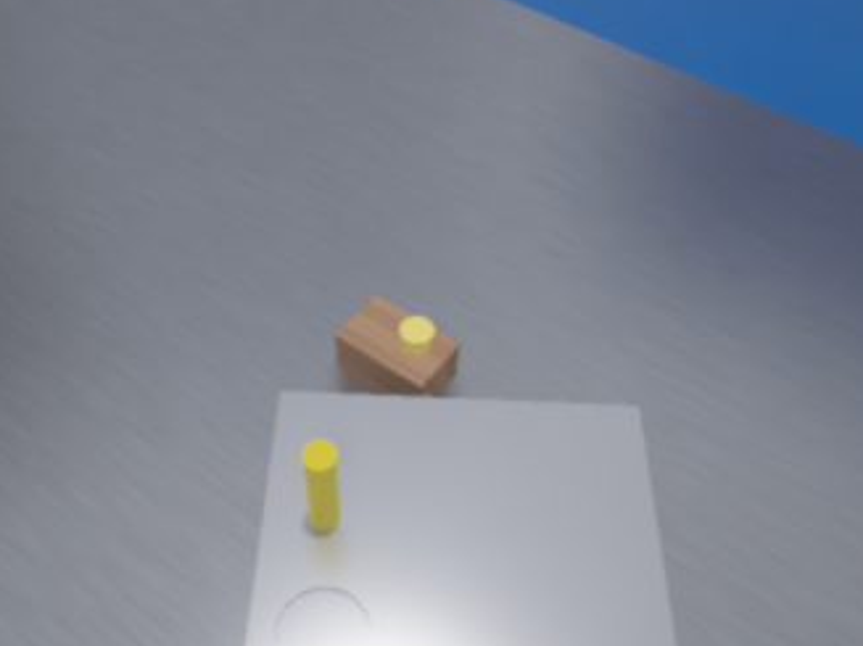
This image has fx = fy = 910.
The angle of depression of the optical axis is 51°.
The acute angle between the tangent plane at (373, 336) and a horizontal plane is 1°.
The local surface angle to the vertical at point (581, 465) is 90°.
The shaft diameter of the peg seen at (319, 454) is 1.7cm.
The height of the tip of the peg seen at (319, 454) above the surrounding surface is 6.4cm.
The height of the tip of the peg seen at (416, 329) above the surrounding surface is 1.2cm.
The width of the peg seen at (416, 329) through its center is 2.1cm.
